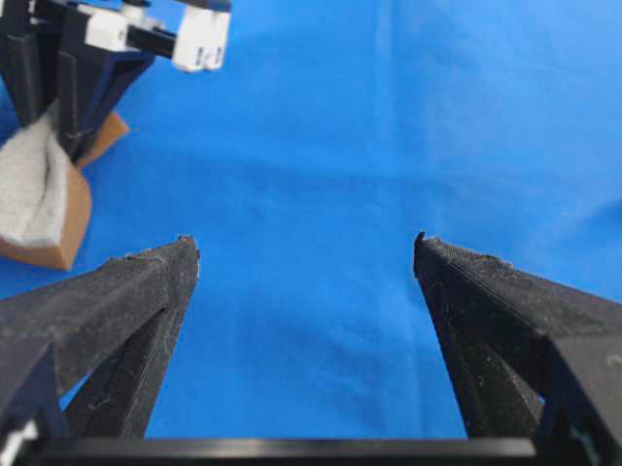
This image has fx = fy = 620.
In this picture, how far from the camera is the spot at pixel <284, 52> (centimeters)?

39.9 cm

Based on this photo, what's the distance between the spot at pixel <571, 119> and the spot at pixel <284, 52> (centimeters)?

19.1 cm

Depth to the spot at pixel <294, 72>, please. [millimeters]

393 mm

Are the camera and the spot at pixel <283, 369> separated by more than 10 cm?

Yes

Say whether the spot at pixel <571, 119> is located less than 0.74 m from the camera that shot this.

Yes

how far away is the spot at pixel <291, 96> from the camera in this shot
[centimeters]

38.4 cm

